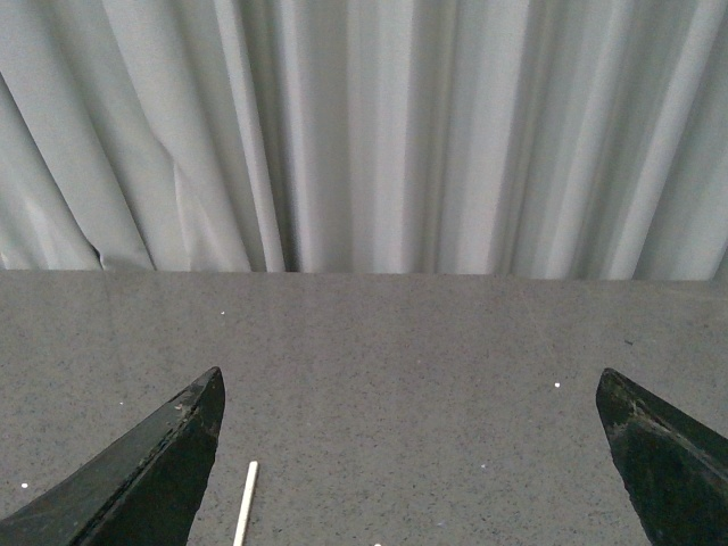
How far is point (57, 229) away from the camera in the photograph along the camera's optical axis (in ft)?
2.204

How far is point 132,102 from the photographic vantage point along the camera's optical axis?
0.587m

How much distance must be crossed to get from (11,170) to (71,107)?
146 millimetres

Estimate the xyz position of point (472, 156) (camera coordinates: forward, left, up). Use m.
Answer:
(0.638, -0.153, 0.172)

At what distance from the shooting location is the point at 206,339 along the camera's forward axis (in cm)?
55.4

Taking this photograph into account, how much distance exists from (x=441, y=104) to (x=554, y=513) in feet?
1.641

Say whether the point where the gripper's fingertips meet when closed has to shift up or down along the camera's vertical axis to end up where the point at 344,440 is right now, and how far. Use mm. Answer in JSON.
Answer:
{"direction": "down", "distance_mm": 130}

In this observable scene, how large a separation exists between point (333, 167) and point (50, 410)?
0.449 m

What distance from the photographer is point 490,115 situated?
23.64 inches

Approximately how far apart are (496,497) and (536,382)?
0.157 metres

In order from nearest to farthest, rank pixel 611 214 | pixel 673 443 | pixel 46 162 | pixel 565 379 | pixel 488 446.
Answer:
pixel 673 443, pixel 488 446, pixel 565 379, pixel 46 162, pixel 611 214

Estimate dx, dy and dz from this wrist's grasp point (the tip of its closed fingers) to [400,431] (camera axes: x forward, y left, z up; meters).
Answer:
(0.335, -0.027, -0.125)

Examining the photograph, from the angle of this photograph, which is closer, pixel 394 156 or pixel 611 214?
pixel 394 156

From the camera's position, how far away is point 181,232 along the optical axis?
27.06 inches

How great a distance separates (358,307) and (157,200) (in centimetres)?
33.9

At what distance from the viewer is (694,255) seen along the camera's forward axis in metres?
0.693

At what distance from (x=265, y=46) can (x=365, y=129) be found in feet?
0.539

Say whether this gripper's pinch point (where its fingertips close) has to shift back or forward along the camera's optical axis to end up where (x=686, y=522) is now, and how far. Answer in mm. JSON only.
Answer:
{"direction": "back", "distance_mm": 25}

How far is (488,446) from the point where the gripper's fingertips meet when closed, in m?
0.364

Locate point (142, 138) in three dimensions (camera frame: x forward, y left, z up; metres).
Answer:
(0.614, 0.303, 0.192)

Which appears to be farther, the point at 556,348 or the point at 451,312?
the point at 451,312

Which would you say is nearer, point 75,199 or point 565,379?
point 565,379

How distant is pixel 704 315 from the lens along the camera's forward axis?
60.6 cm

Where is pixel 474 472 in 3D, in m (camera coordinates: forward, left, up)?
(0.397, -0.097, -0.171)

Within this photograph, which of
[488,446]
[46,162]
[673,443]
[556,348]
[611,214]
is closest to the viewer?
[673,443]

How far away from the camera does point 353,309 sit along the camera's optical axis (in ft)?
2.010

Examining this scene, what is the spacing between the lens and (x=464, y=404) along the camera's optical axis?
0.465 meters
